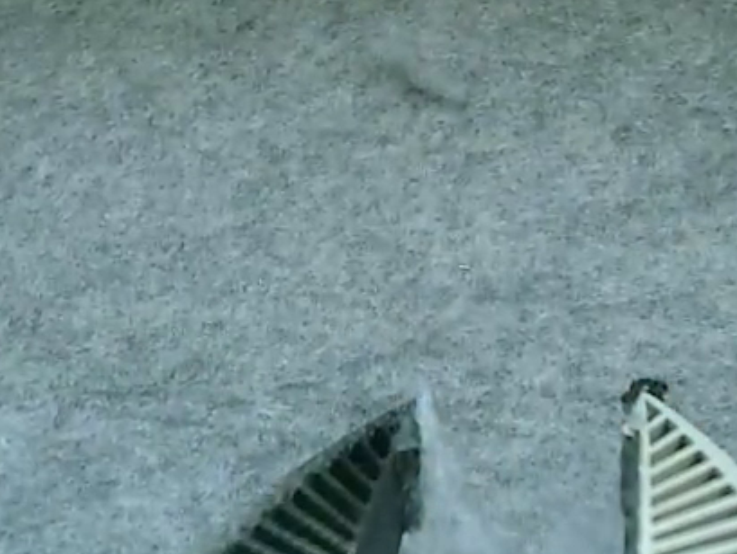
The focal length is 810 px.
Q: What's the camera's distance to the spot at pixel x=732, y=87 (centimetres)? No need to be exact.
A: 23 cm.
Q: What's the camera's distance to the spot at pixel x=49, y=203 (centimetres)? No need to be exact.
A: 27 cm.
Q: What's the camera's distance to the spot at pixel x=9, y=538 (centimetres)? No need to be exact.
A: 22 cm.
Q: What's the camera's distance to the spot at pixel x=671, y=60 (centimetres)? No need to be exact.
A: 24 cm.
Q: What's the camera's distance to the spot at pixel x=447, y=228 (centimetres)? No need to be exact.
A: 23 cm.
Q: What's the camera's distance to the spot at pixel x=427, y=172 (centimetres)? No need to be exact.
A: 24 cm.
